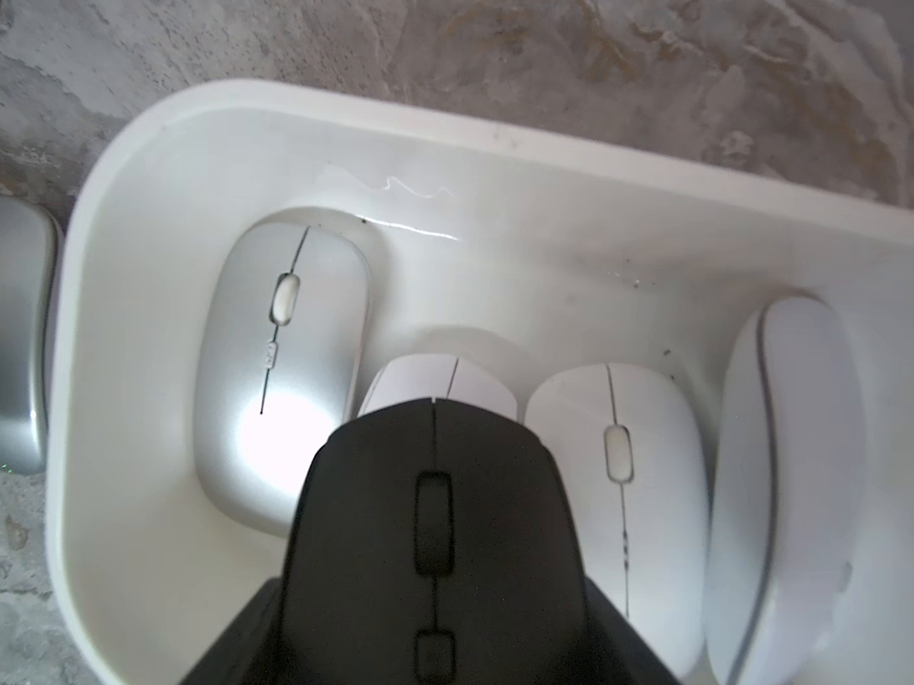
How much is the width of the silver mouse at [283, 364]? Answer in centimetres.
About 5.8 cm.

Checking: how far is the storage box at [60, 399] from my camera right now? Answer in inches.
Somewhere near 4.6 in.

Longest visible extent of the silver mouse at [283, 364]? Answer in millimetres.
I make the silver mouse at [283, 364] about 109 mm.

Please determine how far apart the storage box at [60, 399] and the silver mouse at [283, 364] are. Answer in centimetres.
Somewhere around 5.9 cm.

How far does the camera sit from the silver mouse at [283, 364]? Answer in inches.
5.9 in, roughly.

